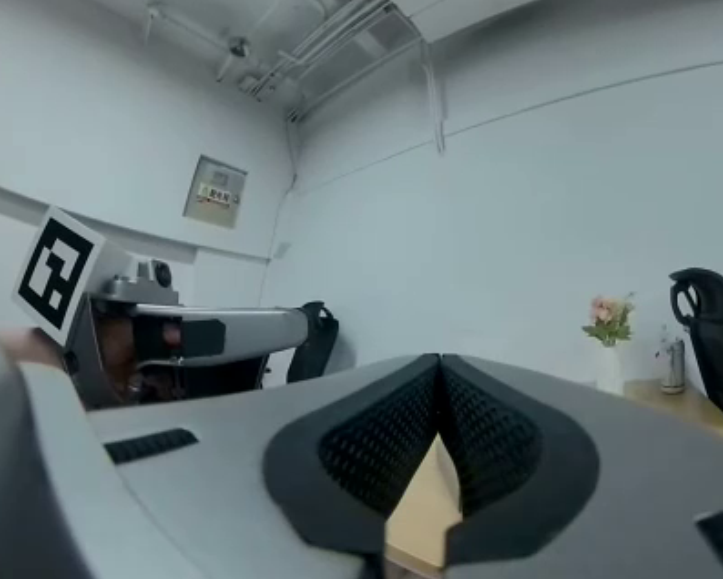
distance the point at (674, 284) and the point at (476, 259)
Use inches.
35.7 inches

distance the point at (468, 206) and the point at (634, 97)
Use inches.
41.8 inches

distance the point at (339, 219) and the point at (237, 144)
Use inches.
52.2 inches

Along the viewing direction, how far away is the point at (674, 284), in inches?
18.8 inches

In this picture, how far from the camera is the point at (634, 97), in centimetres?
65.5 centimetres

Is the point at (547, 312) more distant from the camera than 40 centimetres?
yes

